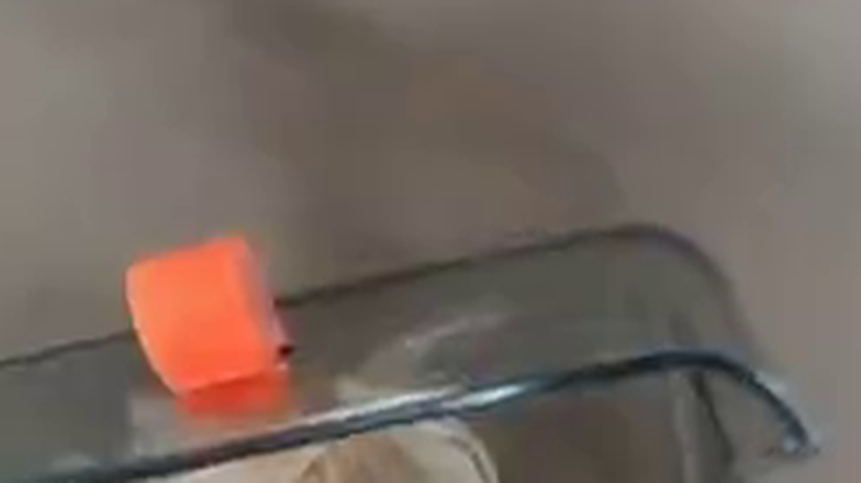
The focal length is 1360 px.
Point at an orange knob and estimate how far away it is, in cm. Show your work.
Pixel: (194, 309)
Edge pixels: (187, 246), (224, 392)
Size in pixels = √((224 - 187)² + (392 - 246)²) = 151 px
Actual size ≈ 1.9 cm
Distance = focal length × actual size / size in pixels = 1360 × 1.9 / 151 = 17.1 cm
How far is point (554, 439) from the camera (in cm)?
25.9
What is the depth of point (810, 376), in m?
0.251
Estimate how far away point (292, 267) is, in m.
0.246
